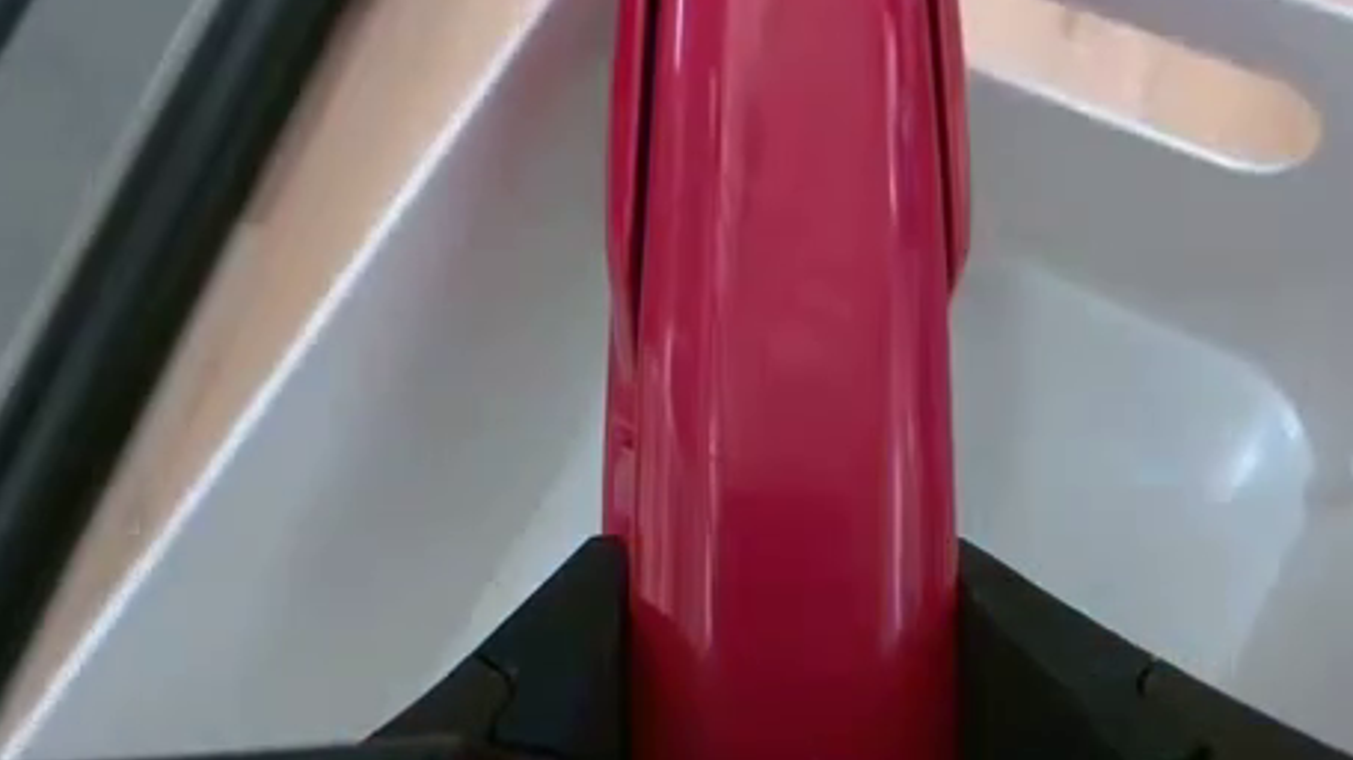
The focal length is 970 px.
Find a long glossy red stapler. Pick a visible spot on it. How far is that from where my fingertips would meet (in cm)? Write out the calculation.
Where the fingertips would meet: pixel (805, 583), depth: about 11.0 cm
Long glossy red stapler: pixel (784, 375), depth: about 8.7 cm
Forward = object depth - fingertip depth = 8.7 - 11.0 = -2.3 cm
Right of the fingertips: about -0.4 cm
Down from the fingertips: about -2.3 cm
Straight-line distance = sqrt(forward^2 + right^2 + down^2) = sqrt((-2.3)^2 + (-0.4)^2 + (-2.3)^2) = 3.3 cm
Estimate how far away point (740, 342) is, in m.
0.088
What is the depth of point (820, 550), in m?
0.083
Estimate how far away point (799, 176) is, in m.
0.092
